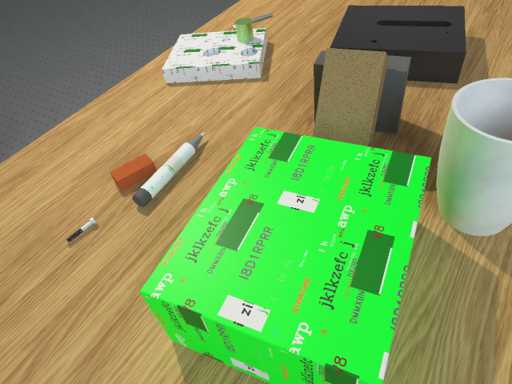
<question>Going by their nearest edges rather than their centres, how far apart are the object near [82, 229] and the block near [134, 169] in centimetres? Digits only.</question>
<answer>5.1</answer>
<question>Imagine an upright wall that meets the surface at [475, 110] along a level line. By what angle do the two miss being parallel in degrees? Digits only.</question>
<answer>1</answer>
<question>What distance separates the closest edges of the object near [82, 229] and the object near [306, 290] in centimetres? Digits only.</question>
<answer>15.6</answer>
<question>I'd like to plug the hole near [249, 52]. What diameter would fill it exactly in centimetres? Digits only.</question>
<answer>2.9</answer>
